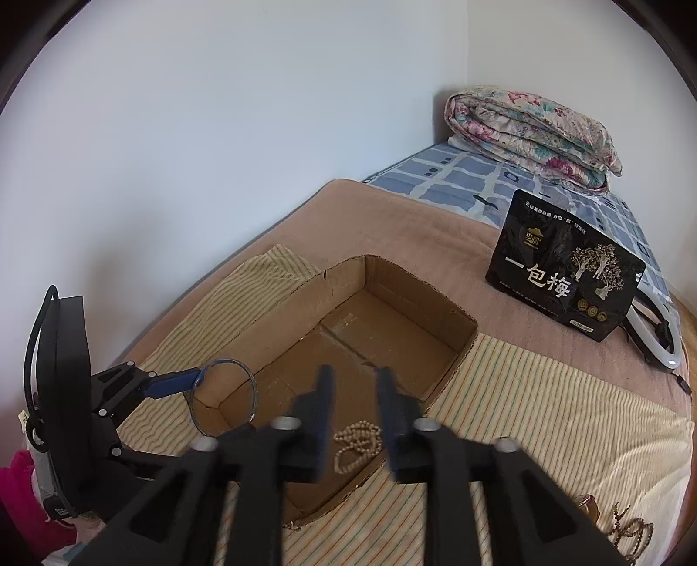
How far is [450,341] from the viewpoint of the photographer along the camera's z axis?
0.288m

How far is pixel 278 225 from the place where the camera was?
486 millimetres

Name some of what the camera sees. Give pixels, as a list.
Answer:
- bangle (251, 379)
- pearl necklace (357, 444)
- ring light (662, 331)

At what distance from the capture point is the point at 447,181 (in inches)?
25.84

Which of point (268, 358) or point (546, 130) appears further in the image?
point (546, 130)

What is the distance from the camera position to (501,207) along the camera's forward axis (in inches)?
21.45

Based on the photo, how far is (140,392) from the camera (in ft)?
0.497

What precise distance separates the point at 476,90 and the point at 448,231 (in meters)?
0.739

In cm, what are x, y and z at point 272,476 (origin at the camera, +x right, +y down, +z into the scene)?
(-2.0, 4.5, 5.7)

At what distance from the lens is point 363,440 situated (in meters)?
0.231

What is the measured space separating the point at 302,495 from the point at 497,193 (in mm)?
765

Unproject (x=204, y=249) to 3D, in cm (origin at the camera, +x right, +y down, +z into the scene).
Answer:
(-24.4, -8.9, 39.6)

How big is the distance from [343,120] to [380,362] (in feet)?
1.747

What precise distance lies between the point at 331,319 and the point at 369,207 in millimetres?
292

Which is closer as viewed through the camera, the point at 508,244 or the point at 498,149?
the point at 508,244

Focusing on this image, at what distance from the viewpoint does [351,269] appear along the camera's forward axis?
322 millimetres

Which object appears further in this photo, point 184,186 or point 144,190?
point 184,186

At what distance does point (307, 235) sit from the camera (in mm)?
458
